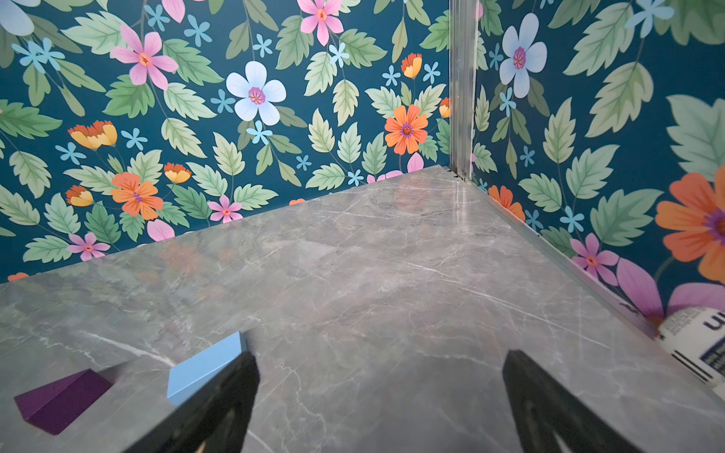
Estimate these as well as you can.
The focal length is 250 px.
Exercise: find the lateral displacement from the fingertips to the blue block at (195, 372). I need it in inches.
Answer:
6.3 to the left
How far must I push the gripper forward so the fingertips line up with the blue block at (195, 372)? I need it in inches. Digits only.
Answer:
3.3
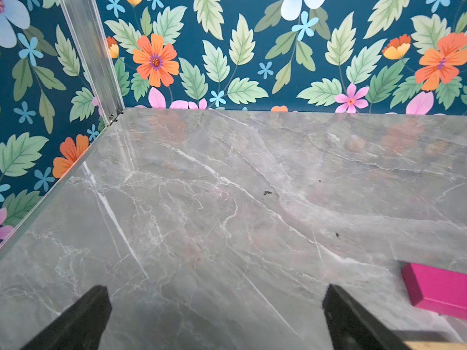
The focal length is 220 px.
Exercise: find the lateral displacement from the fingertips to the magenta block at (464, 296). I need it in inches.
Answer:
7.1 to the right
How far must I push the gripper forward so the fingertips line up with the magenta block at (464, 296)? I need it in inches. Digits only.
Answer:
1.8
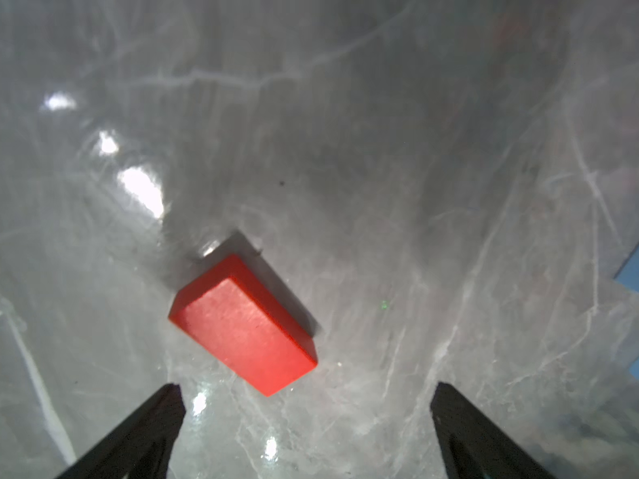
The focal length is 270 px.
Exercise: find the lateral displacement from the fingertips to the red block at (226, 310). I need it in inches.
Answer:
1.3 to the left
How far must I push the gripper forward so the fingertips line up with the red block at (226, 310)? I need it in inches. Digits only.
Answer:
0.7
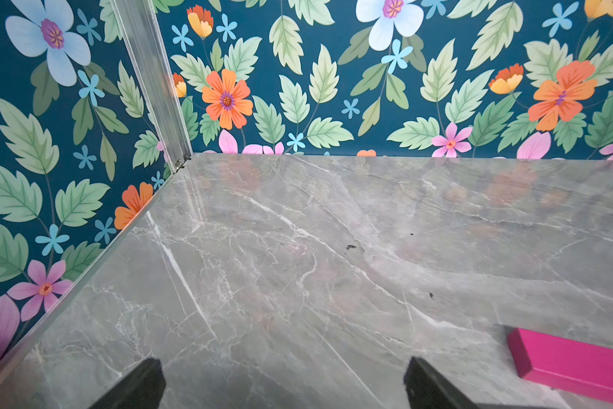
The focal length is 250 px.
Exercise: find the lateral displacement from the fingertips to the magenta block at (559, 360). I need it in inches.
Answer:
6.8 to the right
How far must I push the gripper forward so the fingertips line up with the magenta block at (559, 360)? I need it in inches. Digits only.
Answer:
1.8
